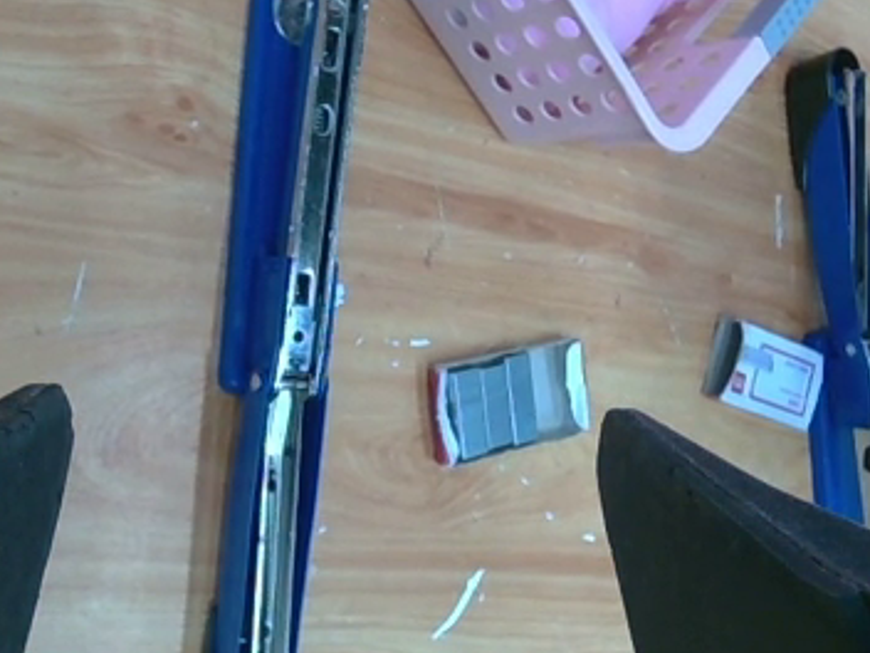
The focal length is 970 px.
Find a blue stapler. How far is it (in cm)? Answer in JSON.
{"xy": [310, 8], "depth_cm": 31.8}
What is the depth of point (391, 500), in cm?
36.7
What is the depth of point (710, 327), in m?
0.452
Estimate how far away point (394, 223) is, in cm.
36.3
